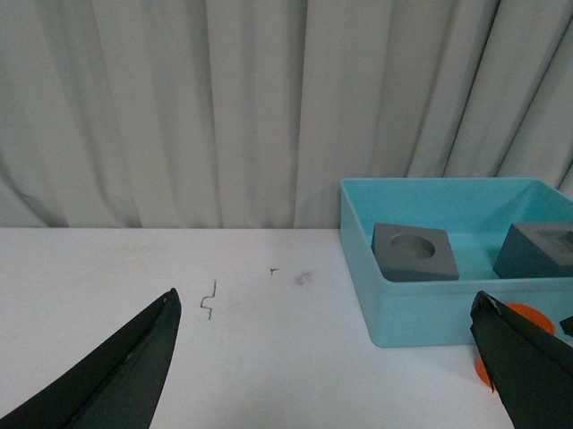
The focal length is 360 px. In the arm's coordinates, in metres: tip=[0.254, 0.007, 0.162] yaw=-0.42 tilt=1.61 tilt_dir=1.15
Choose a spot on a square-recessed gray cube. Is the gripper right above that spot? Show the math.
Square-recessed gray cube: pixel (537, 249)
Where the gripper would land: below the picture
Gap right in the picture ~ 0.302 m
Gap up in the picture ~ 0.280 m
Picture right, in the arm's axes = (cos(yaw), sin(yaw)) = (cos(-0.42), sin(-0.42)) = (0.913, -0.408)
Picture up, in the arm's axes = (-sin(yaw), cos(yaw)) = (0.408, 0.913)
Move = gap right * picture right + gap up * picture up = 0.302 * (0.913, -0.408) + 0.280 * (0.408, 0.913) = (0.390, 0.132) m
New position = tip + move = (0.254, 0.007) + (0.390, 0.132) = (0.644, 0.139) m
Distance to move = sqrt(0.390**2 + 0.132**2) = 0.412 m
Lined up (within 0.02 m)? 0.412 >= 0.02, so no
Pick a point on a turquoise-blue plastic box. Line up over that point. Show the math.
Turquoise-blue plastic box: pixel (420, 318)
Where the gripper would land: below the picture
Gap right in the picture ~ 0.138 m
Gap up in the picture ~ 0.197 m
Picture right, in the arm's axes = (cos(yaw), sin(yaw)) = (cos(-0.42), sin(-0.42)) = (0.913, -0.408)
Picture up, in the arm's axes = (-sin(yaw), cos(yaw)) = (0.408, 0.913)
Move = gap right * picture right + gap up * picture up = 0.138 * (0.913, -0.408) + 0.197 * (0.408, 0.913) = (0.206, 0.124) m
New position = tip + move = (0.254, 0.007) + (0.206, 0.124) = (0.460, 0.131) m
Distance to move = sqrt(0.206**2 + 0.124**2) = 0.240 m
Lined up before the move (within 0.02 m)? 0.240 >= 0.02, so no
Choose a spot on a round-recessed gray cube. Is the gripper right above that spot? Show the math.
Round-recessed gray cube: pixel (414, 253)
Where the gripper would land: below the picture
Gap right in the picture ~ 0.154 m
Gap up in the picture ~ 0.280 m
Picture right, in the arm's axes = (cos(yaw), sin(yaw)) = (cos(-0.42), sin(-0.42)) = (0.913, -0.408)
Picture up, in the arm's axes = (-sin(yaw), cos(yaw)) = (0.408, 0.913)
Move = gap right * picture right + gap up * picture up = 0.154 * (0.913, -0.408) + 0.280 * (0.408, 0.913) = (0.255, 0.193) m
New position = tip + move = (0.254, 0.007) + (0.255, 0.193) = (0.509, 0.200) m
Distance to move = sqrt(0.255**2 + 0.193**2) = 0.320 m
Lined up (within 0.02 m)? 0.320 >= 0.02, so no
